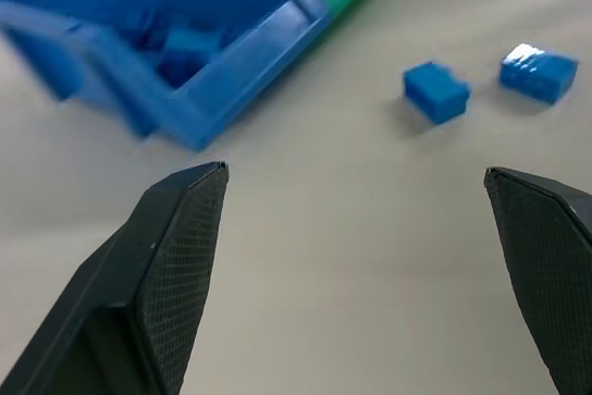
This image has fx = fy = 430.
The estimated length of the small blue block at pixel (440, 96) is 0.04 metres.
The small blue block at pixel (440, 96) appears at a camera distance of 0.22 metres.
